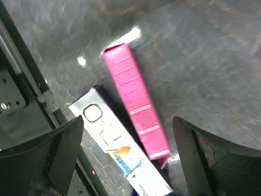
Tell me the width of the pink box at column 136, row 101 in the real world. [cm] -> 3.4 cm
Tell me the distance from the camera to the holographic box at column 118, row 150. [cm] -> 22.2 cm
Next: overall length of the pink box at column 136, row 101. [cm] -> 17.3 cm
Give me the depth of the pink box at column 136, row 101. [cm] -> 20.5 cm
